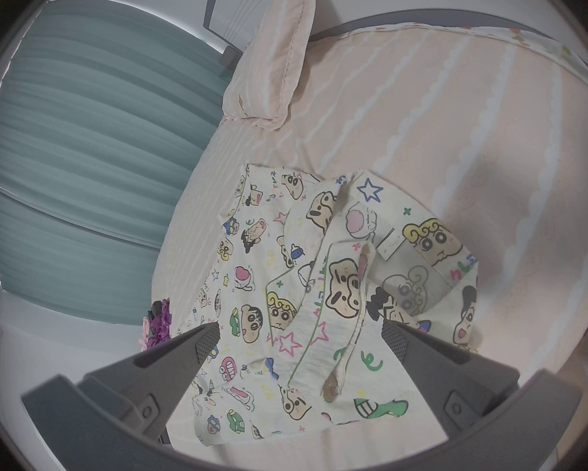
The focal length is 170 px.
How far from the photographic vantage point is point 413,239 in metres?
0.13

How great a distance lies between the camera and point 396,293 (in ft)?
0.43

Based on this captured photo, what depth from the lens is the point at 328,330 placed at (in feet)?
0.46

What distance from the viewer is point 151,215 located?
1.29 meters

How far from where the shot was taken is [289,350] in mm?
155

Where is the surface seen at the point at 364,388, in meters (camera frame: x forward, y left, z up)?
(0.106, -0.057, -0.123)

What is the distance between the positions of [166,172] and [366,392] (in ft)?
5.44

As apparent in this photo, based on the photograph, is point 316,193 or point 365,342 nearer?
point 365,342

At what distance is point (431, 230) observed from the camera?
12.3 cm

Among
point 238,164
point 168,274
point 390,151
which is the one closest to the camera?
point 390,151

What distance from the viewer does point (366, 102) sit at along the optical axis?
0.676ft

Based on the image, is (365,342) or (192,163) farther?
(192,163)

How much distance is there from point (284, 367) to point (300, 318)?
0.05m

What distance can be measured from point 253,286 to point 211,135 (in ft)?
4.72

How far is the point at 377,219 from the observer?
15.7cm

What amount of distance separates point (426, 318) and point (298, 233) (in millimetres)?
149

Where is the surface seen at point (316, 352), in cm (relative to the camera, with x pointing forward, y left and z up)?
(13.5, -1.9, -10.2)

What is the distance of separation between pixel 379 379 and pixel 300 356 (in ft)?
0.25

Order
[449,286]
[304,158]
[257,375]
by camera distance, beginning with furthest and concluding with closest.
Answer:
[304,158], [257,375], [449,286]

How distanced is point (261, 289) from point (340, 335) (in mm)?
139

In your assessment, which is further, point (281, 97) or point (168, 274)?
point (168, 274)

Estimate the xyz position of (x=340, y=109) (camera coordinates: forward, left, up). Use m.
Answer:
(0.240, -0.074, 0.204)

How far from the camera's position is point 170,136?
1.06 metres
